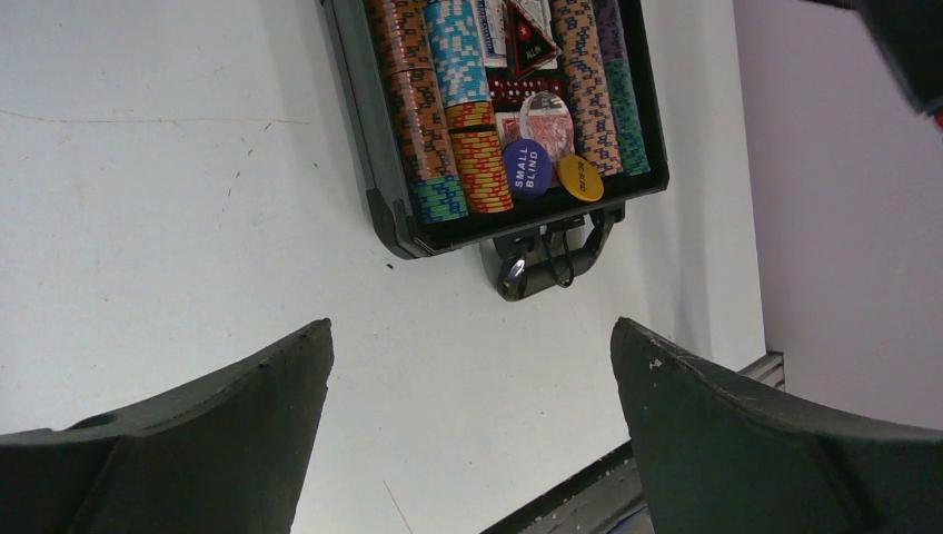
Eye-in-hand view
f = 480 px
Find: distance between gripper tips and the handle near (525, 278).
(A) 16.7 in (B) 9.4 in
(B)

